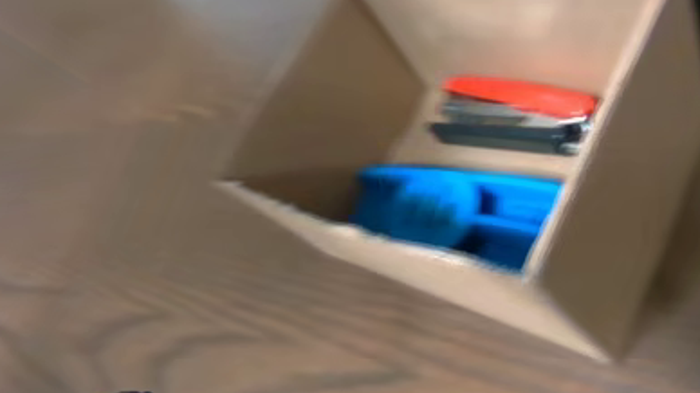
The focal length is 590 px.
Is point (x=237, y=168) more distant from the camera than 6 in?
Yes

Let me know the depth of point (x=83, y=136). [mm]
Maybe 714 mm.

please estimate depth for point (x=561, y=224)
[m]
0.175 m, roughly.

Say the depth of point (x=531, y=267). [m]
Roughly 0.171 m from the viewpoint.

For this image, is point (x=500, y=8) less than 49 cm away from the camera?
Yes

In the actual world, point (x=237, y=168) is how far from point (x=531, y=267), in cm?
Best guess: 18.1 cm.

